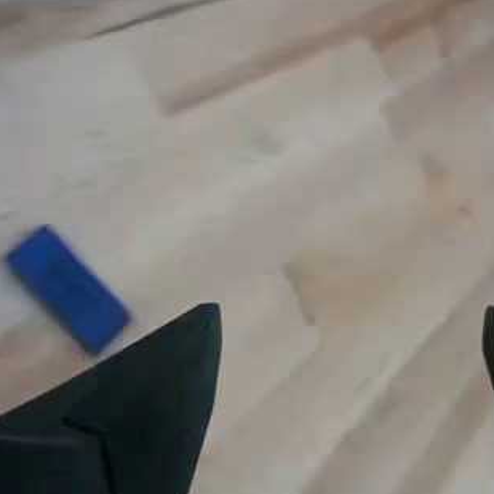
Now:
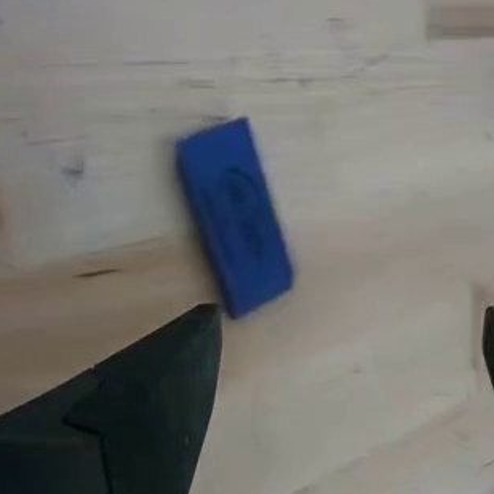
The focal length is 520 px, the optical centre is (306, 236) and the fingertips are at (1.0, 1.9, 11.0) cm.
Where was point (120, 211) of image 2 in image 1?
out of view
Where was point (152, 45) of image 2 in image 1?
out of view
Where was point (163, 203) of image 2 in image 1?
[13, 298]
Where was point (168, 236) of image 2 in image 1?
[25, 318]
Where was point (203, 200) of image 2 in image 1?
[40, 286]
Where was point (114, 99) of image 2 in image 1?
out of view
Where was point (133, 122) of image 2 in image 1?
out of view
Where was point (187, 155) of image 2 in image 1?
[17, 263]
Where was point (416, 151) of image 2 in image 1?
[192, 192]
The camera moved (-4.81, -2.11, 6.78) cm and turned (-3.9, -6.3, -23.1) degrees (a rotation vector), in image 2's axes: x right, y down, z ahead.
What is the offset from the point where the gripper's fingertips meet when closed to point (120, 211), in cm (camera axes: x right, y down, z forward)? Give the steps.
Same point in image 1: out of view, so can't triangulate
Depth by eye ≈ 12.3 cm
Right of the camera = (x − centre x) × depth ÷ focal length = (120 − 306) × 12.3 ÷ 520 = -4.4 cm
Down from the camera = (y − centre y) × depth ÷ focal length = (211 − 236) × 12.3 ÷ 520 = -0.6 cm
From the fingertips = (right, down, depth) − fingertips = (-4.4, -0.6, 12.3) − (1.0, 1.9, 11.0) = (-5.4, -2.5, 1.3) cm
Between the fingers? no
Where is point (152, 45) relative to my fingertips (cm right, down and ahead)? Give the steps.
Same point in image 1: out of view, so can't triangulate
Depth by eye ≈ 12.2 cm
Right of the camera = (x − centre x) × depth ÷ focal length = (152 − 306) × 12.2 ÷ 520 = -3.6 cm
Down from the camera = (y − centre y) × depth ÷ focal length = (45 − 236) × 12.2 ÷ 520 = -4.5 cm
From the fingertips = (right, down, depth) − fingertips = (-3.6, -4.5, 12.2) − (1.0, 1.9, 11.0) = (-4.6, -6.4, 1.2) cm
Between the fingers? no
